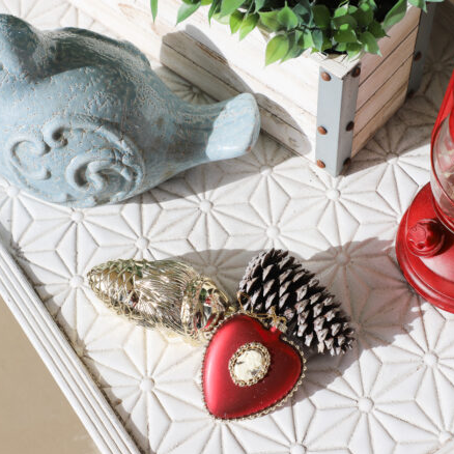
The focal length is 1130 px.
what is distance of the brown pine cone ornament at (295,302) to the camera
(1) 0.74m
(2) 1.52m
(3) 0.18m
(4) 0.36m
1

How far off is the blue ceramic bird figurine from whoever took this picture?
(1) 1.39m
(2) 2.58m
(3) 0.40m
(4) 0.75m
4

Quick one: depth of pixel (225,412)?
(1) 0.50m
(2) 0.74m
2

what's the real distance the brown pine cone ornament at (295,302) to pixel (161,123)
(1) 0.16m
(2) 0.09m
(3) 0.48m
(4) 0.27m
1

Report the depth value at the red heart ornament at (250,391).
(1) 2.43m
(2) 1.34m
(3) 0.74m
3

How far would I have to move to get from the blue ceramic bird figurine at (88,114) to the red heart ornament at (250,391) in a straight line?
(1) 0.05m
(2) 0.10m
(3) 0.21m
3

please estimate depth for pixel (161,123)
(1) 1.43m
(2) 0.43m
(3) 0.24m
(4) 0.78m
4

